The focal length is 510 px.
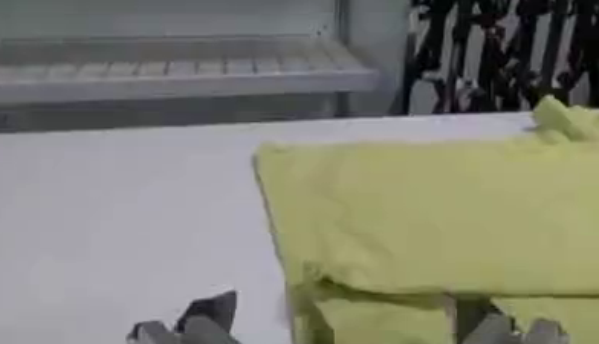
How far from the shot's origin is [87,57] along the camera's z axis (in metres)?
1.073

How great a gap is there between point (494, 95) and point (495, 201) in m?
0.788

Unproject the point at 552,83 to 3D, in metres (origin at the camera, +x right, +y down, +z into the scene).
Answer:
(0.658, -0.230, 1.298)

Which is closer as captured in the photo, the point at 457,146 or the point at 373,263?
the point at 373,263

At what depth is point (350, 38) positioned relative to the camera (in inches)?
46.73

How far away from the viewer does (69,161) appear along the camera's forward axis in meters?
0.445

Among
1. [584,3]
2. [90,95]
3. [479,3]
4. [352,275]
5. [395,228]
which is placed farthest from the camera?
[584,3]

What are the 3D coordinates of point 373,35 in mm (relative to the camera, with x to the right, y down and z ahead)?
(152, -278, 1035)

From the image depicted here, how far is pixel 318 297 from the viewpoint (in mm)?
278

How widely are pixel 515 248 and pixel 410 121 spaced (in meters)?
0.250

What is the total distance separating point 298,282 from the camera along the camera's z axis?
11.42 inches

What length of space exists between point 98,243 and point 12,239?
57 millimetres

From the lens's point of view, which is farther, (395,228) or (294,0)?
(294,0)

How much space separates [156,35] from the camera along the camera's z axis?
124.0 cm

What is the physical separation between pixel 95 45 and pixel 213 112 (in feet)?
1.033

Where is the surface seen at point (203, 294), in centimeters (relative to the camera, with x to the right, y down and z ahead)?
(-5.4, 6.9, 28.4)

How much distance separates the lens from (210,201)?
0.384m

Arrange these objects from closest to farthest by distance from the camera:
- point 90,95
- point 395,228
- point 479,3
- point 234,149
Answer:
point 395,228, point 234,149, point 90,95, point 479,3

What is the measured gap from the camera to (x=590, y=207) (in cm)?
37.5

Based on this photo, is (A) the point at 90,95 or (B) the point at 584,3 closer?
(A) the point at 90,95

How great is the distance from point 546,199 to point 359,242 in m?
0.166

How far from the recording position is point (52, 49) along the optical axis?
3.680ft

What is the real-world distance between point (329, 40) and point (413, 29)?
1.307 ft
